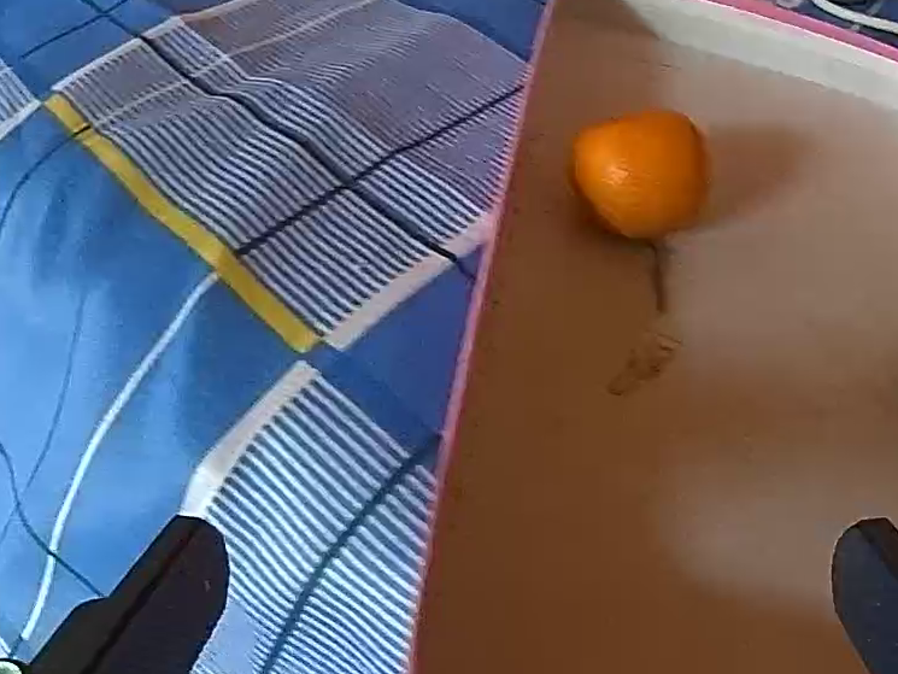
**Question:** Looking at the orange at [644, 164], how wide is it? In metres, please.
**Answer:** 0.038 m

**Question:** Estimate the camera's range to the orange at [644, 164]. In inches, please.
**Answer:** 7.9 in

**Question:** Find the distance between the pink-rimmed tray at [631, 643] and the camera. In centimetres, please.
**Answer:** 14.6 cm

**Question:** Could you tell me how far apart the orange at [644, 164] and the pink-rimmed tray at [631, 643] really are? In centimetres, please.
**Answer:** 12.4 cm

